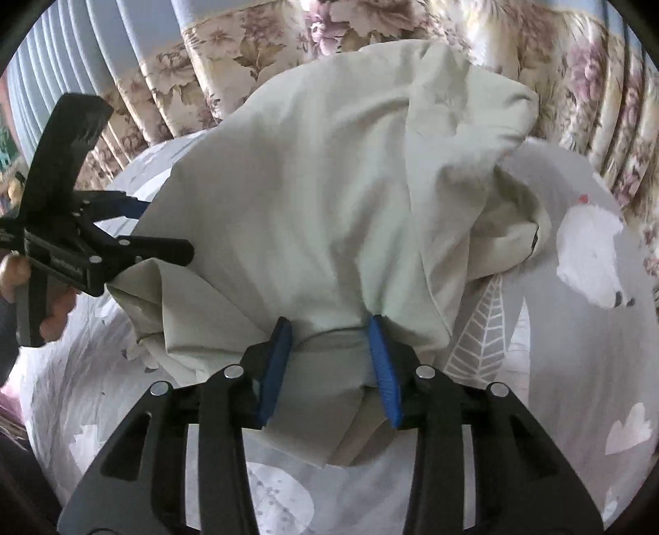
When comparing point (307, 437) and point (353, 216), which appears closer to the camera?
point (307, 437)

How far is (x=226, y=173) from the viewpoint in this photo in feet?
0.480

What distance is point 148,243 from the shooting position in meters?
0.124

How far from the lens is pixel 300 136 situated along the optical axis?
5.20 inches

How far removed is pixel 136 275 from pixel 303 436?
117 mm

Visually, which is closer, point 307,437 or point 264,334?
point 307,437

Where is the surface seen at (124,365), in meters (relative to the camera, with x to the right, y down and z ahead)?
(-0.169, 0.084, 0.145)

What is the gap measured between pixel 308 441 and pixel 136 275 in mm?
120

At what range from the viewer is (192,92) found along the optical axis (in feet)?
1.524

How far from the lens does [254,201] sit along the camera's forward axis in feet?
0.466

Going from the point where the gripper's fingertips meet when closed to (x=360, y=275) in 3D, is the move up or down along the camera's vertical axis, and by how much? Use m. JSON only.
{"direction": "up", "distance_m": 0.031}

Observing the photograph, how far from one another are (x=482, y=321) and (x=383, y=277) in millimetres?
67

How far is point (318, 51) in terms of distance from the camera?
32.2 centimetres

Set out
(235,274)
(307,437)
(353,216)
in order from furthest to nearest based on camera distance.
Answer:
(235,274) > (353,216) > (307,437)

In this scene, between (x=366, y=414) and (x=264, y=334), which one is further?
(x=264, y=334)

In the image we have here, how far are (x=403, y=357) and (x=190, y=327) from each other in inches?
3.97

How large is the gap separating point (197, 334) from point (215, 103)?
494 millimetres

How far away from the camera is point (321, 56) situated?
32.9cm

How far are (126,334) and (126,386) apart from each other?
0.044 meters

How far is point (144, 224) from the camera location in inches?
5.64

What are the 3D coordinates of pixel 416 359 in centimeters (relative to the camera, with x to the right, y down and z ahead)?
(3.2, 3.5, 8.4)

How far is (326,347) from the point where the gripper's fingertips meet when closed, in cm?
0.9

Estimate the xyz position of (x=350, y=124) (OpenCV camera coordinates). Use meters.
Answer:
(0.011, -0.074, 0.120)

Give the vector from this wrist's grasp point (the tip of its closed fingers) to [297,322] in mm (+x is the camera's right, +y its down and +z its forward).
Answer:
(-18, -6, 0)

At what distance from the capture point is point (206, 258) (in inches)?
5.84

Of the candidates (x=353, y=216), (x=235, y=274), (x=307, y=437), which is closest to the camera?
(x=307, y=437)

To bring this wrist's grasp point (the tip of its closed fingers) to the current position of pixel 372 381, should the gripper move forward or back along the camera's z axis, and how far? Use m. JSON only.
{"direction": "back", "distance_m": 0.020}
